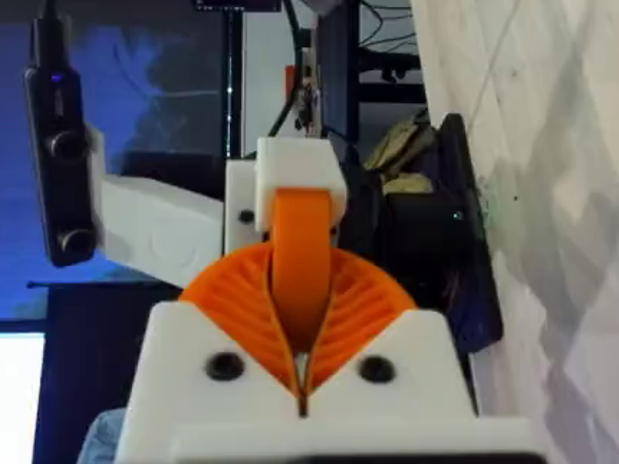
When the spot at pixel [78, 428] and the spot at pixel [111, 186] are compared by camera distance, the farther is the spot at pixel [78, 428].
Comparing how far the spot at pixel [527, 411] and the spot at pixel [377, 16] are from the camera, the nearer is the spot at pixel [527, 411].
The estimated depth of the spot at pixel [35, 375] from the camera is two hundred twenty-two centimetres.
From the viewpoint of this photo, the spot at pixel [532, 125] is thirty-five centimetres away.
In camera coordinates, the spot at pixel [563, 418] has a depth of thirty-two centimetres.
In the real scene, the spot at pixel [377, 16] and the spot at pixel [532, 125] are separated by two hundred nineteen centimetres, point to point.
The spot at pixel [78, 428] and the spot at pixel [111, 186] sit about one hundred ninety-two centimetres from each other.
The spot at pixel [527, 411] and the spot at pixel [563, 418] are four centimetres apart.
